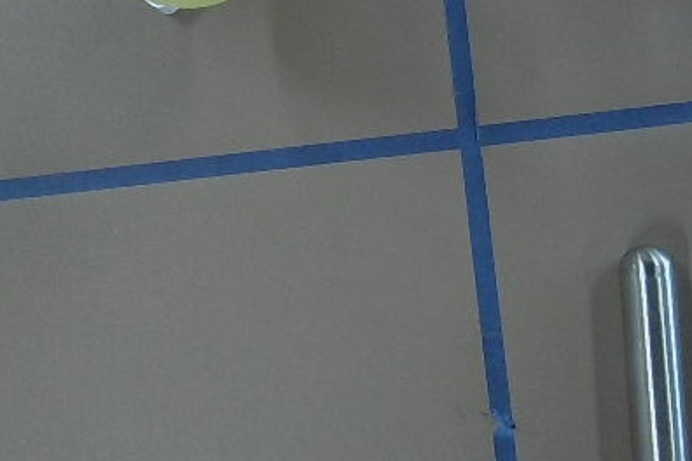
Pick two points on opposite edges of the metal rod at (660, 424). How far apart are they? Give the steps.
Real size ≈ 2.4 cm
Endpoints: (633, 427), (687, 422)
Size in the image = √((687 - 633)² + (427 - 422)²) = 54 px
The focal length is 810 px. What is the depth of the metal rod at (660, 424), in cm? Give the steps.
Distance from the camera = focal length × real size / size in the image = 810 × 2.4 / 54 = 36.0 cm
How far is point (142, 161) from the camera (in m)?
0.385
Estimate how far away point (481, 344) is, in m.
0.379
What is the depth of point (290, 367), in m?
0.382
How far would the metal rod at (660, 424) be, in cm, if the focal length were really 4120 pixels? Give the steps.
Distance from the camera = focal length × real size / size in the image = 4120 × 2.4 / 54 = 183.1 cm
